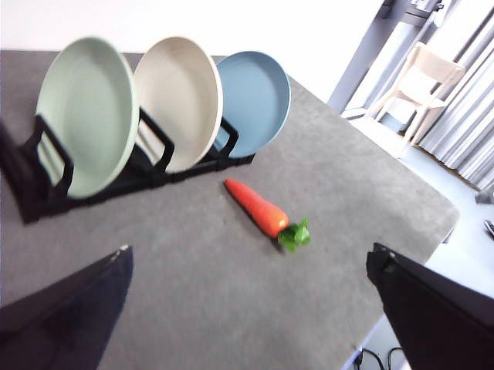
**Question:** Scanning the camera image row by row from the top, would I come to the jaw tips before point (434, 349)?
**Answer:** yes

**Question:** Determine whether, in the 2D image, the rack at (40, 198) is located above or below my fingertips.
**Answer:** above

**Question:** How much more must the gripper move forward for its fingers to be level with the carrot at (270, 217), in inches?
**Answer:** 15.2 in

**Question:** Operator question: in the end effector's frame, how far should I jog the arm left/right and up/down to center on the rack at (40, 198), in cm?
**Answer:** left by 26.1 cm, down by 9.5 cm

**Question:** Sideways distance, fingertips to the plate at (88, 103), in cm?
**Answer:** left by 22.3 cm

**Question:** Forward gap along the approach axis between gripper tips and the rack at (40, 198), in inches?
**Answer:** 11.3 in

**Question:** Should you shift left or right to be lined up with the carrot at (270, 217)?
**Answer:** right

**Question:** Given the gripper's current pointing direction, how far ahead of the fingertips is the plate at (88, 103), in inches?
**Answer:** 14.6 in

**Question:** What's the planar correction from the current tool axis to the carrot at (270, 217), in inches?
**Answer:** right by 1.1 in, down by 6.7 in

